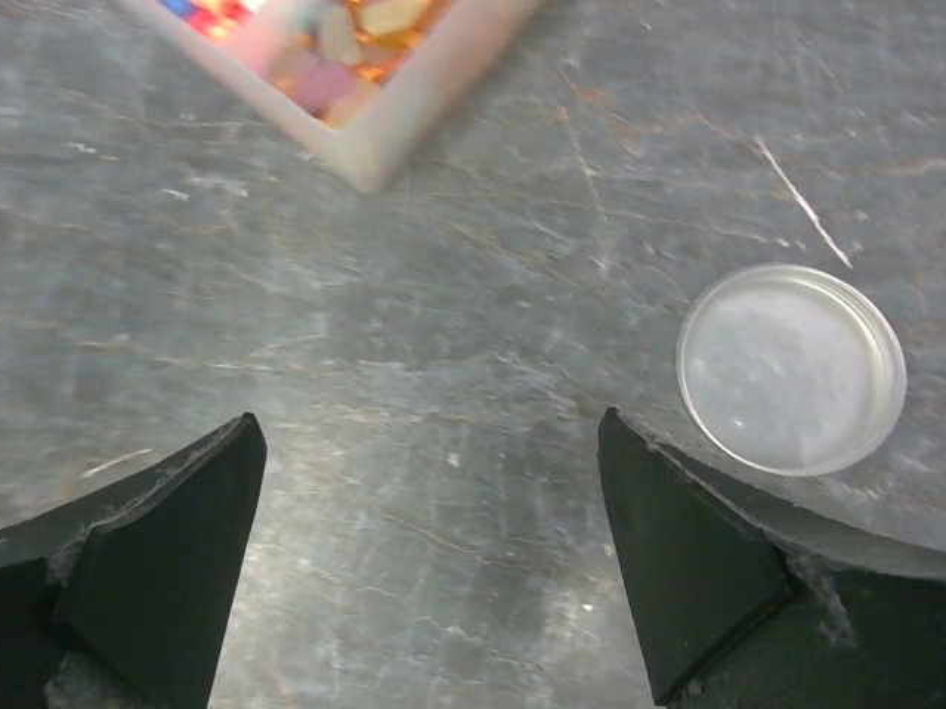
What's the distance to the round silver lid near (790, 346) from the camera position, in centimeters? 26.3
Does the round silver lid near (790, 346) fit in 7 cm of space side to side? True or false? False
